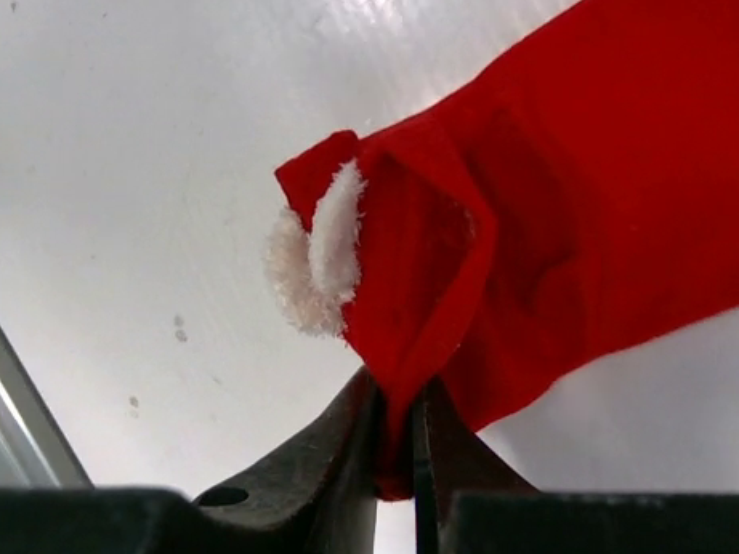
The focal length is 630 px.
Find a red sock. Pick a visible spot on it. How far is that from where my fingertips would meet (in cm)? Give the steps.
Where the fingertips would meet: at (399, 379), depth: about 14.9 cm
Red sock: at (699, 143), depth: about 13.6 cm
Forward = object depth - fingertip depth = 13.6 - 14.9 = -1.3 cm
Right of the fingertips: about 6.6 cm
Down from the fingertips: about -5.3 cm
Distance = sqrt(forward^2 + right^2 + down^2) = sqrt((-1.3)^2 + 6.6^2 + (-5.3)^2) = 8.6 cm
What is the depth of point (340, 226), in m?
0.123
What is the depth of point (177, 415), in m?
0.226
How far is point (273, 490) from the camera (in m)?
0.075
